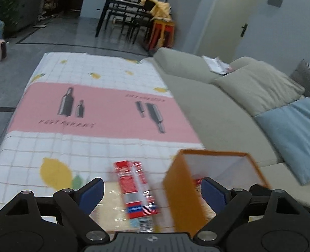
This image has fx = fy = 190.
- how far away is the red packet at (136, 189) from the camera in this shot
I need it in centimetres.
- Roughly 34.4 cm
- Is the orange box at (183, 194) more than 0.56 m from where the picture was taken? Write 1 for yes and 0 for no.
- 0
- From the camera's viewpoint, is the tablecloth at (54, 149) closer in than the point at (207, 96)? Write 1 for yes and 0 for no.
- 1
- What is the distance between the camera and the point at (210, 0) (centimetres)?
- Roughly 209.2 cm
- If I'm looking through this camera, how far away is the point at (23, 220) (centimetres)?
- Roughly 5.6 cm
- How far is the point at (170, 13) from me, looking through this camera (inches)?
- Roughly 113.4 in
